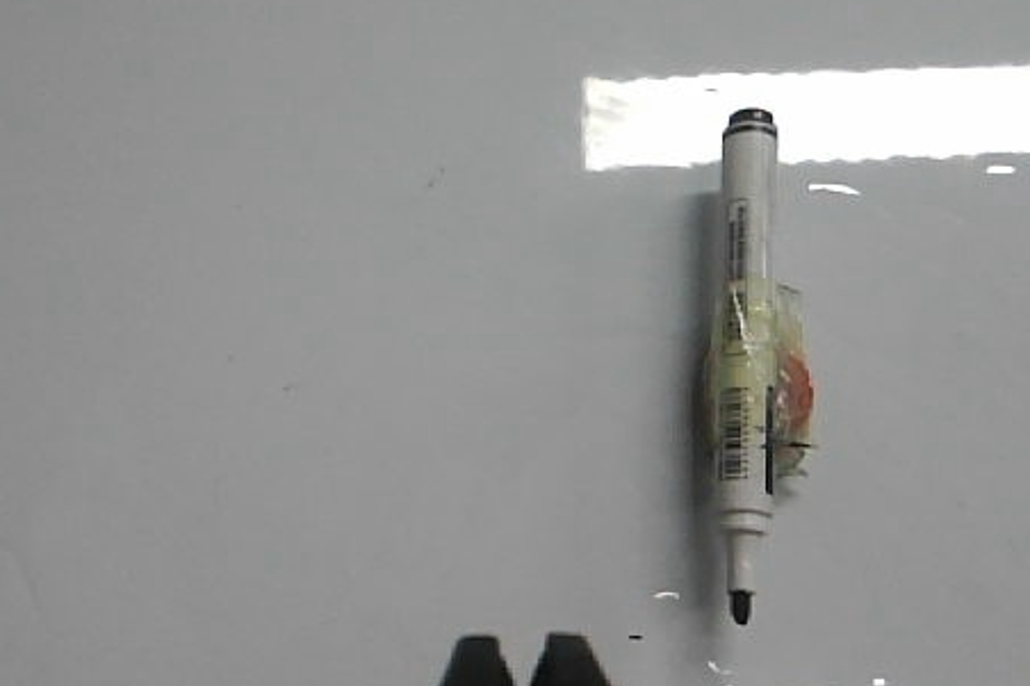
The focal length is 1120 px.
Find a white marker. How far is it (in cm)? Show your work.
Position in the image: (744, 352)
Opposite edges: (742, 110), (742, 623)
Span in the image = 623 - 110 = 513 px
Actual span ≈ 13.5 cm
Depth = focal length · actual span / span in the image = 1120 · 13.5 / 513 = 29.5 cm
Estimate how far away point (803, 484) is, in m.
0.296
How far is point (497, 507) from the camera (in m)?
0.290
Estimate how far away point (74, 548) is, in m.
0.282
